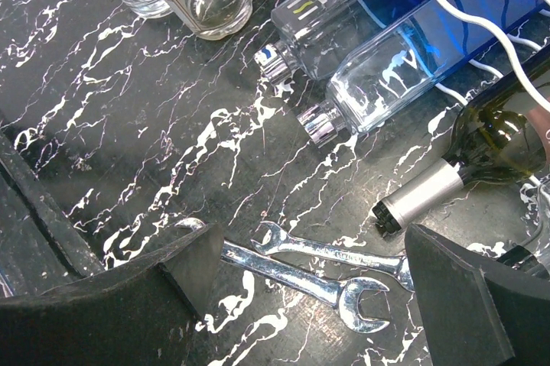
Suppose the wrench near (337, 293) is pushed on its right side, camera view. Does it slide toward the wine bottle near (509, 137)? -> no
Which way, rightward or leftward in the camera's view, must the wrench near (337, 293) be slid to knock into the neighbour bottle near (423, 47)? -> rightward
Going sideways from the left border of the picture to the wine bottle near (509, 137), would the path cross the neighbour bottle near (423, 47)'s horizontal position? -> yes
